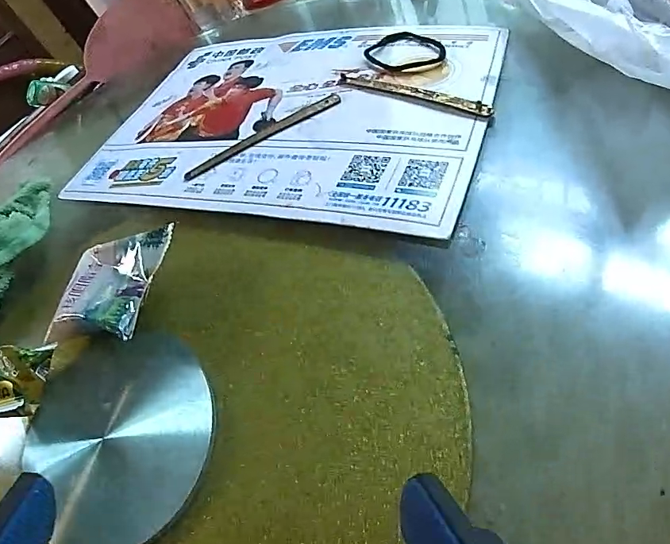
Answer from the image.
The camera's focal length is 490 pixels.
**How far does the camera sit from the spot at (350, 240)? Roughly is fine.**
24 cm

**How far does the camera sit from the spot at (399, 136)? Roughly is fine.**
27 cm

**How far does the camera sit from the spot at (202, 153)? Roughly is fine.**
32 cm

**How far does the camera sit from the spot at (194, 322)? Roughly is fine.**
23 cm

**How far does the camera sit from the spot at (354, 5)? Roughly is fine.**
43 cm

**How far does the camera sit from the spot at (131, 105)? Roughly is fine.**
44 cm

